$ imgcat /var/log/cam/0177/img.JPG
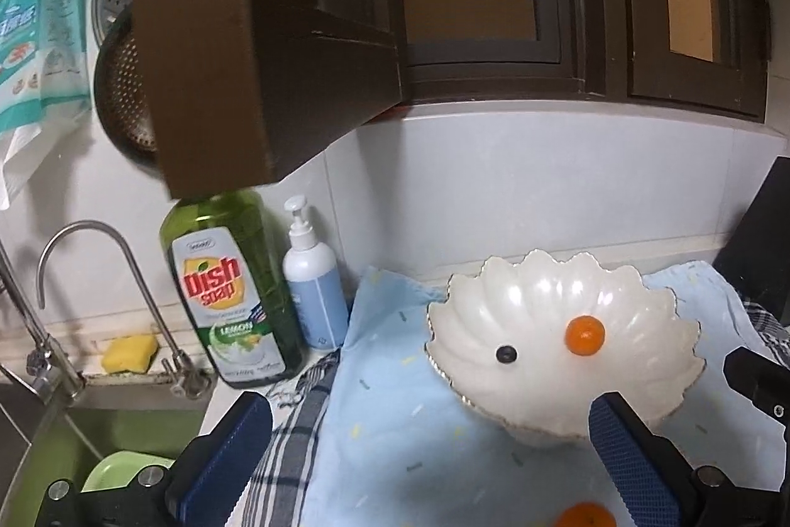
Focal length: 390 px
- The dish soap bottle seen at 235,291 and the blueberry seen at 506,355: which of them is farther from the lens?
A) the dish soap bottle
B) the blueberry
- B
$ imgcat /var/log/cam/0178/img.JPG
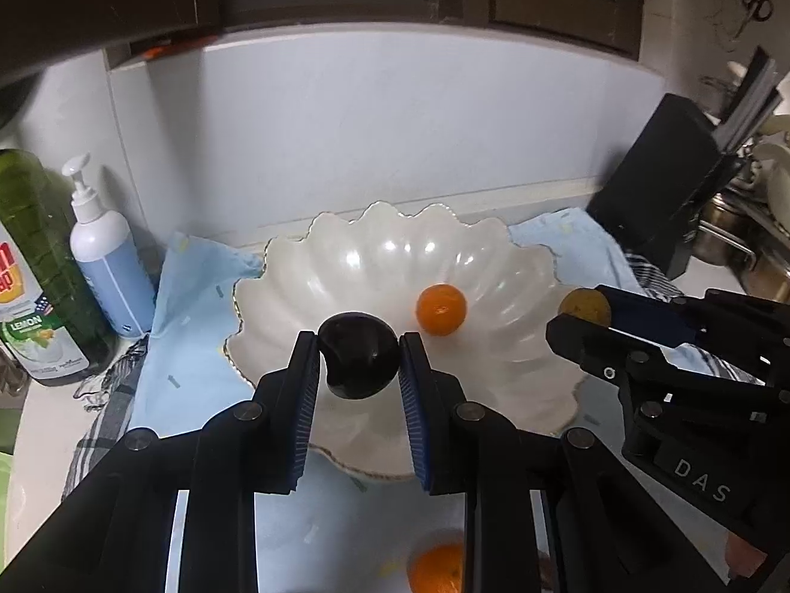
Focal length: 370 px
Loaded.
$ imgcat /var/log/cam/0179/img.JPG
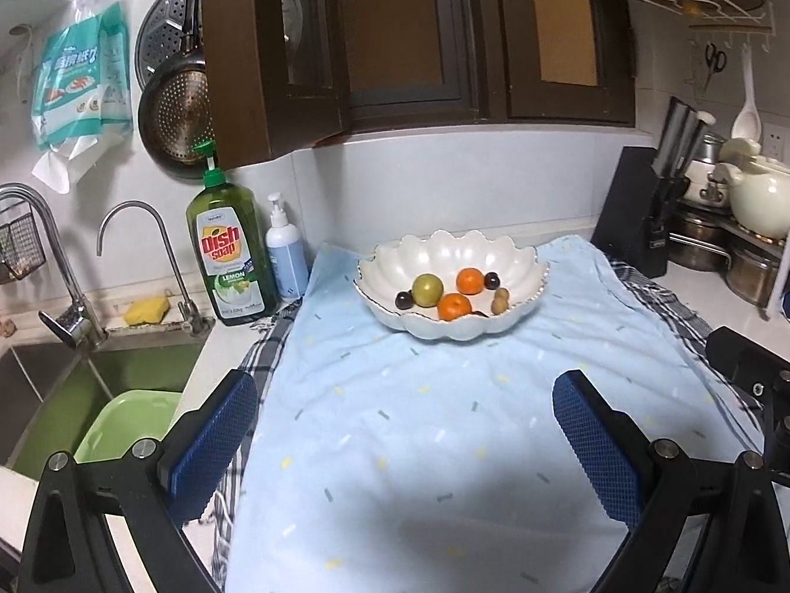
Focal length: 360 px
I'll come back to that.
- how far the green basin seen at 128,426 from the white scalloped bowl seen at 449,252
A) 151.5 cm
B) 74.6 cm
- B
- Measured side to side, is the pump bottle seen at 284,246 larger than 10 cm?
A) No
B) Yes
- A
